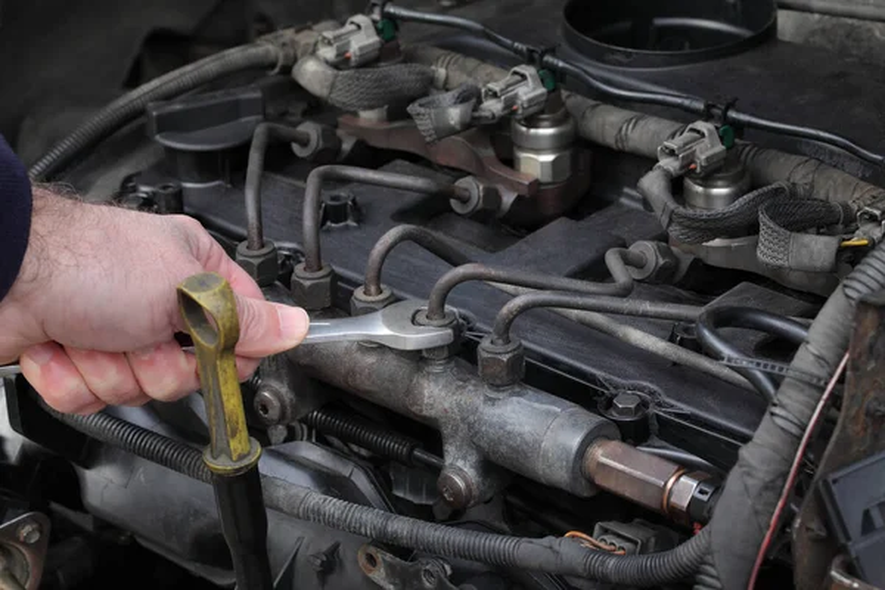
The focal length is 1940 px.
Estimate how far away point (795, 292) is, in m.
0.904
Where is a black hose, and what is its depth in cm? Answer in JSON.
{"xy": [404, 525], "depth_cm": 82.7}
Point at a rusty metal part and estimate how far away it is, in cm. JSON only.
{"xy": [480, 165], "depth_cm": 99.3}
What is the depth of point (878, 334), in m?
0.701
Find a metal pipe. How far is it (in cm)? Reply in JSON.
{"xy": [643, 341], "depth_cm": 84.8}
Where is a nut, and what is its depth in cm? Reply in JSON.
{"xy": [545, 164], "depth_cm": 97.3}
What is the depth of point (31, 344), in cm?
79.8
